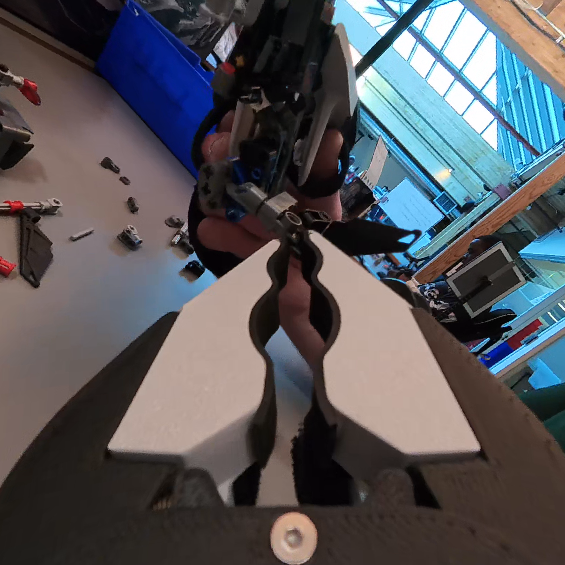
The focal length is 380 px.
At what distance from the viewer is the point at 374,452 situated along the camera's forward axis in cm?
6.5

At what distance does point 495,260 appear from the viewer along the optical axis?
5.717 ft

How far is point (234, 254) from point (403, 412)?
183 millimetres

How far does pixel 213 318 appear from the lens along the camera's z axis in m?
0.093

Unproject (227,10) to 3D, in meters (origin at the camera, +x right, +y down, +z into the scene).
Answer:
(-0.018, -0.093, 0.128)

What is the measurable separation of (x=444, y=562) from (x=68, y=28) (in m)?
0.649

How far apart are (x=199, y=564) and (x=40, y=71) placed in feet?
1.594

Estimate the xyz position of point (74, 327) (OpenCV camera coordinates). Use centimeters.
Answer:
(-10.9, 2.4, 20.5)

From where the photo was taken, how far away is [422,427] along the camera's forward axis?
0.219ft

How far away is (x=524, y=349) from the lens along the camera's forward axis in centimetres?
388.4

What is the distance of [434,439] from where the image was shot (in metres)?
0.065

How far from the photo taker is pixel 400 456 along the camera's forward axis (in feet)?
0.205

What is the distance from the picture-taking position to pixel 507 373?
3831 mm

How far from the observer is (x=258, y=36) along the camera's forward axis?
0.143 meters

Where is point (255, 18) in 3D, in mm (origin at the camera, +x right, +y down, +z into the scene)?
(-9, -94, 133)

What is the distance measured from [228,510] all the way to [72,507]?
0.95 inches
